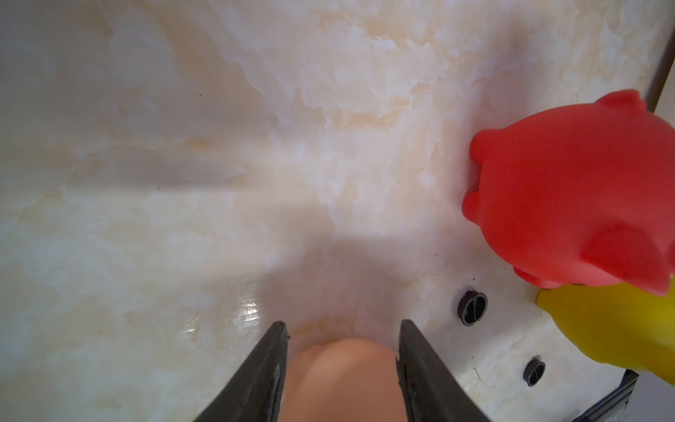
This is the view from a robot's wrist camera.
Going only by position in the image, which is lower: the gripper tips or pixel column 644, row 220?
The gripper tips.
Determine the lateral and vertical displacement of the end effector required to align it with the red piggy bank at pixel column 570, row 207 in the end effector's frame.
13.1cm to the right / 2.5cm up.
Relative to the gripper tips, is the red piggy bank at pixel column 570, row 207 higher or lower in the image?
Higher.
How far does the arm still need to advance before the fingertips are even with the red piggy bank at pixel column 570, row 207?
Approx. 5.6cm.
